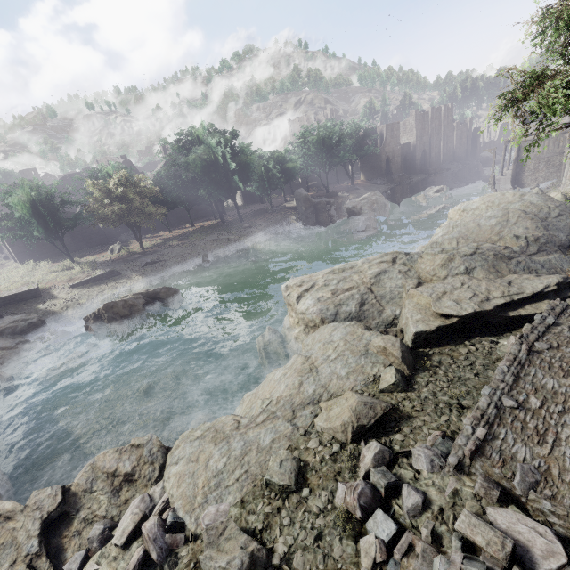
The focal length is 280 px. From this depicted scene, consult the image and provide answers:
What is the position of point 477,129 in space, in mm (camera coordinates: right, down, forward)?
(48417, -39024, 71562)

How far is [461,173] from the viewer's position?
204ft

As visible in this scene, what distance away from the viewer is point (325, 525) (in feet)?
16.2

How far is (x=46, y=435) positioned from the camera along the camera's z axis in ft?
37.0

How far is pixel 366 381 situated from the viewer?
26.7 ft

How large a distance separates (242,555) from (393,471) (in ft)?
9.94

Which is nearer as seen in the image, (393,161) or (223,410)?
(223,410)

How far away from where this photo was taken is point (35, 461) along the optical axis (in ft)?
33.6

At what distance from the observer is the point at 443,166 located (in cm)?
6731

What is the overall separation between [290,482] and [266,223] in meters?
35.7

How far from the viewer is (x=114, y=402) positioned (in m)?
12.6

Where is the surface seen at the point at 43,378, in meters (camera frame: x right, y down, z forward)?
(-13.15, 5.11, 15.50)

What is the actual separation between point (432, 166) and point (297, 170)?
3908 cm

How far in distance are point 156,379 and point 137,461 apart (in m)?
6.43

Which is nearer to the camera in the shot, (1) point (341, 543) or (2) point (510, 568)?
(2) point (510, 568)

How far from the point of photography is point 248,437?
7203 mm

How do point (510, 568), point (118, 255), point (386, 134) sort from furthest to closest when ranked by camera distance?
point (386, 134)
point (118, 255)
point (510, 568)

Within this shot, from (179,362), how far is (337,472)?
1105 cm

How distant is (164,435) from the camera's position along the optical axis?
10383 millimetres

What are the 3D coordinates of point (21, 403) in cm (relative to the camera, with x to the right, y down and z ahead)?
(-1294, 585, 1402)

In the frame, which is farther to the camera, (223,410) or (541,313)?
(223,410)

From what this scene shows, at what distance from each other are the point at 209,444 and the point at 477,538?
18.7 ft

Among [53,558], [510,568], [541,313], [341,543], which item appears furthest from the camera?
[541,313]
